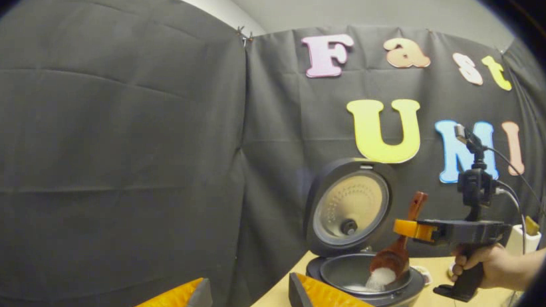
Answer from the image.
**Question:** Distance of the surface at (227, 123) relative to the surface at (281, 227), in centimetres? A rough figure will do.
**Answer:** Approximately 65 cm

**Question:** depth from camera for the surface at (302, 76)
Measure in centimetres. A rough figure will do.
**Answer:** Approximately 112 cm

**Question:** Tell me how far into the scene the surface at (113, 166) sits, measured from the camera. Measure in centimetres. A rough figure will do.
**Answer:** Approximately 53 cm

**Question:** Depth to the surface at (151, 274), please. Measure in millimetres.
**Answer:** Approximately 557 mm

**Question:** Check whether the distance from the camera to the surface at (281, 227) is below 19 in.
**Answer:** No

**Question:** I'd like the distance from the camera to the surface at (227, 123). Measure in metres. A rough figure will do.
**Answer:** Approximately 1.03 m

